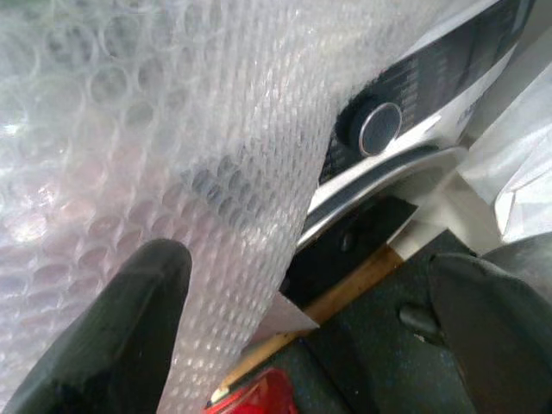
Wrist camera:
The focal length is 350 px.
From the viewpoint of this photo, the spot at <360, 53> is 20.3cm away.
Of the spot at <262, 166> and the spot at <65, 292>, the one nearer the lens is the spot at <65, 292>.
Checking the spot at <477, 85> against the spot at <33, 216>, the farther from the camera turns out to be the spot at <477, 85>.
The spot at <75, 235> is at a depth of 9.6cm.
